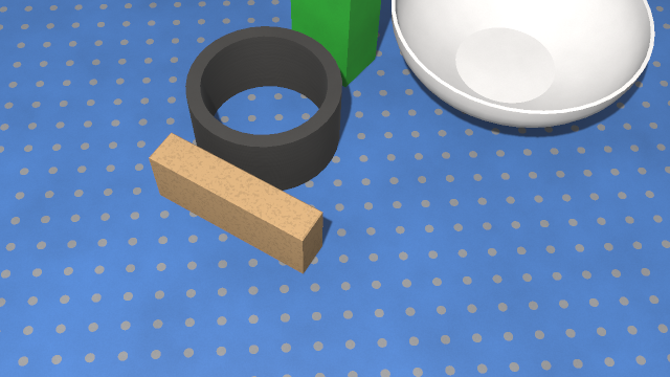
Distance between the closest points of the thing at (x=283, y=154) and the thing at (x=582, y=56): 0.042 meters
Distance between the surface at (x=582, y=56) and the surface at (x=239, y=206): 0.264 meters
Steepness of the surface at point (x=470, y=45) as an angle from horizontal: 0°
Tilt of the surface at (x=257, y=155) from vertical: 0°
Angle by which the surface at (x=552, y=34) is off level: 28°
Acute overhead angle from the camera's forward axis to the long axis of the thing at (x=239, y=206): 62°
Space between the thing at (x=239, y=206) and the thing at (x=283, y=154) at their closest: 0.008 meters
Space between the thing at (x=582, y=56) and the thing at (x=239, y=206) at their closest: 0.108 meters
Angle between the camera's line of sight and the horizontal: 58°
